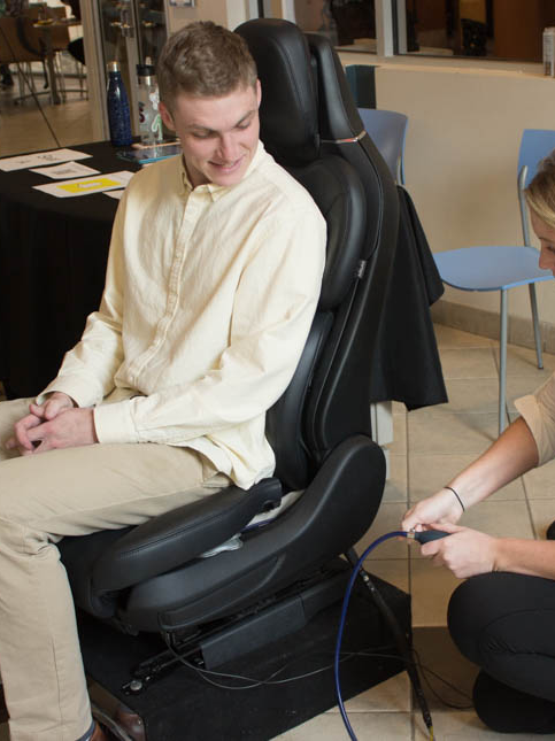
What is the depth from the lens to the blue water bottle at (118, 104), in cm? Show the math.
Edge pixels: (114, 61), (121, 146)
Physical size across the line of sight ≈ 28.2 cm
Size in pixels = sqrt((121 - 114)^2 + (146 - 61)^2) = 85 px
Focal length ≈ 1070 px
Distance = focal length * physical size / size in pixels = 1070 * 28.2 / 85 = 355.0 cm
